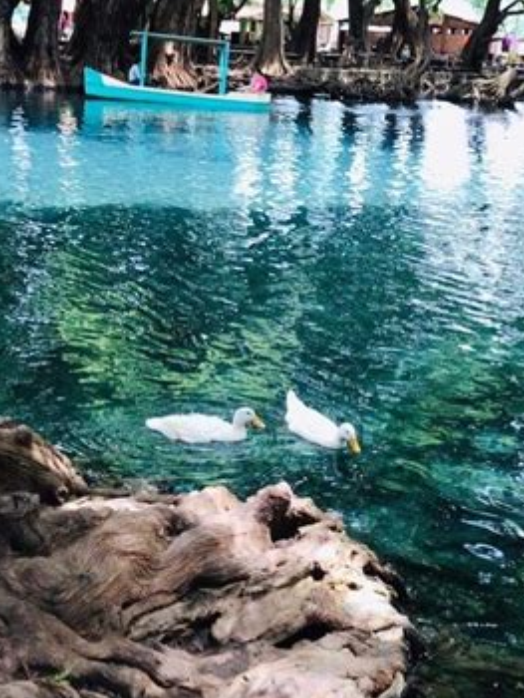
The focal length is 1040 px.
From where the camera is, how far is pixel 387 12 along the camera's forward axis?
65085mm

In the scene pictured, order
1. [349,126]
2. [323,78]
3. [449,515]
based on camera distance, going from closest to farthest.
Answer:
[449,515] < [349,126] < [323,78]

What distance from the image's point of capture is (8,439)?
5.64 m

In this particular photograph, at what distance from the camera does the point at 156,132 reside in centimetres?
2680

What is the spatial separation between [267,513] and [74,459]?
2316 millimetres

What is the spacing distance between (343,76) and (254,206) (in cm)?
2747

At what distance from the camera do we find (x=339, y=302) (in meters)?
12.0

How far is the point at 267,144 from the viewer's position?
84.3 feet

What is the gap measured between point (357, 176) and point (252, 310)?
10.4 m

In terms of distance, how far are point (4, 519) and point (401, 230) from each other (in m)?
12.3

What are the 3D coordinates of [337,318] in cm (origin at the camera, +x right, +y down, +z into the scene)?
(83, -34, 1143)

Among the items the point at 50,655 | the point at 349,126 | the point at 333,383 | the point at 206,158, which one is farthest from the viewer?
the point at 349,126

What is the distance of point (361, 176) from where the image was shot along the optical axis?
2127 centimetres

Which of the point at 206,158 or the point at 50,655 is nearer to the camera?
the point at 50,655

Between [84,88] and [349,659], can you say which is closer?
[349,659]

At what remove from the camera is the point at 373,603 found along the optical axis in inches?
205

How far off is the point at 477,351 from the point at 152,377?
334cm

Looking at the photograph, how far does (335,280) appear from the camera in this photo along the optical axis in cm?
1292

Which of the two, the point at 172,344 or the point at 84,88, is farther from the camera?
the point at 84,88

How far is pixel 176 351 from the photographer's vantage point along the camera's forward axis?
10027 millimetres

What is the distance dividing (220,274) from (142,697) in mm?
9364

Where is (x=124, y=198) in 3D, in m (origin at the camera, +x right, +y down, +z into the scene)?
(-2.34, -2.57, 17.58)

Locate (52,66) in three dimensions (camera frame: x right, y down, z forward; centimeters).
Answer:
(-745, -1003, 3641)
